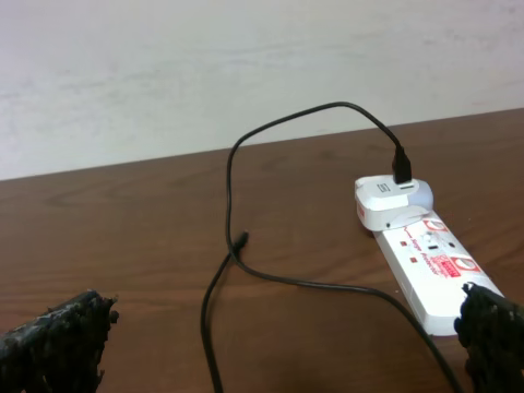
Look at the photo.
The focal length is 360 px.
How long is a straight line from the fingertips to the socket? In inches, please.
9.2 in.
